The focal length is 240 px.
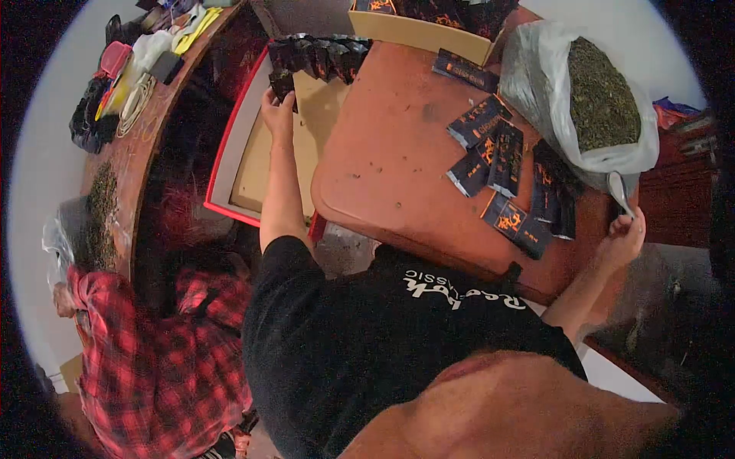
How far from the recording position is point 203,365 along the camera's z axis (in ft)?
1.123

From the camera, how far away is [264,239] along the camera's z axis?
1.218 ft

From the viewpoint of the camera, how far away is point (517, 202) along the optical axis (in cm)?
33.6

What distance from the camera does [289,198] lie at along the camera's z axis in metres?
0.412

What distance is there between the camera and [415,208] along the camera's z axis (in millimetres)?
375

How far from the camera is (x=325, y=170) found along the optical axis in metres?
0.406

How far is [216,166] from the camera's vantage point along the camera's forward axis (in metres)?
0.514

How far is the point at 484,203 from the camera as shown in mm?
351
